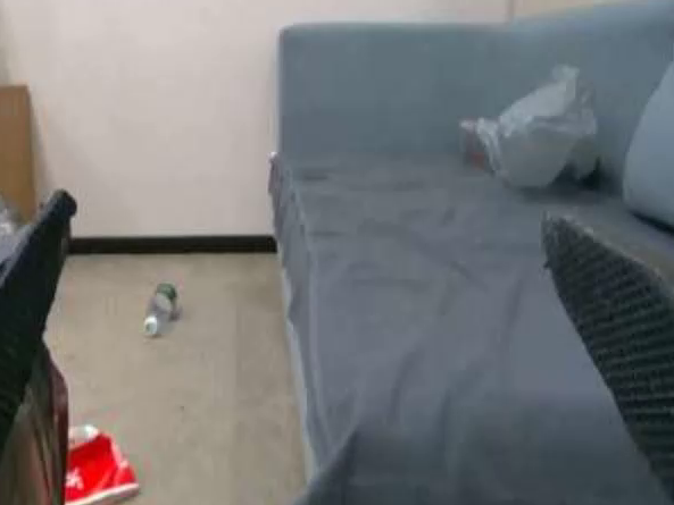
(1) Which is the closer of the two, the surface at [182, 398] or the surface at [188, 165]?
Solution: surface at [182, 398]
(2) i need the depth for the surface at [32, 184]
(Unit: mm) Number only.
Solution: 1575
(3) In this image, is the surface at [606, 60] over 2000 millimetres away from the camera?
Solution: No.
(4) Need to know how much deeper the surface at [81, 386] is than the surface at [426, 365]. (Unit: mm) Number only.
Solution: 594
